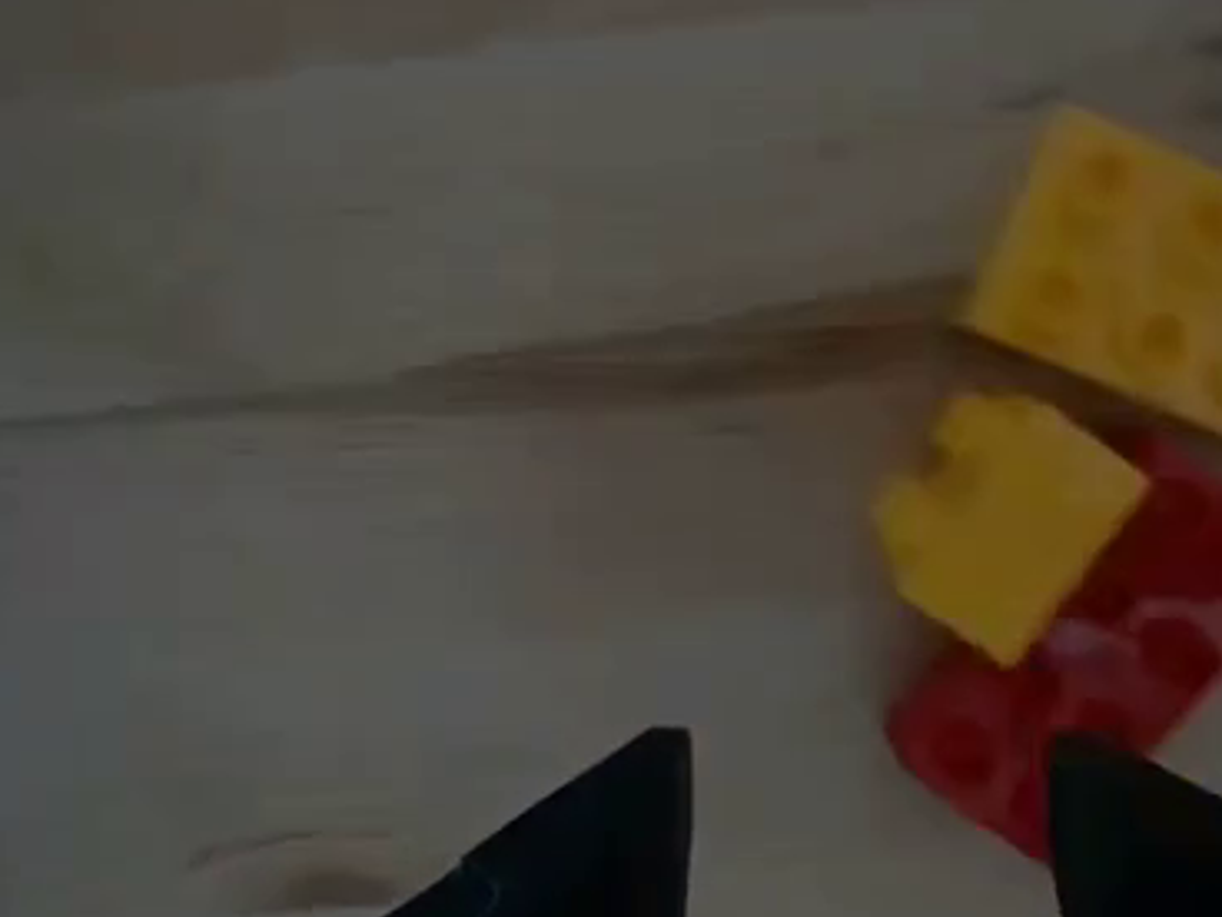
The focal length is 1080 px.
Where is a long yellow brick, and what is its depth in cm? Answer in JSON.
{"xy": [1210, 297], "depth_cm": 14.9}
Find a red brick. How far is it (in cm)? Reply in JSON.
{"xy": [1114, 666], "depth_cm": 16.2}
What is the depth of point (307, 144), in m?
0.164
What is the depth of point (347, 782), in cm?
19.1
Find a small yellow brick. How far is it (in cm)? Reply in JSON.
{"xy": [1004, 513], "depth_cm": 15.2}
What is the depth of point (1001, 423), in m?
0.152
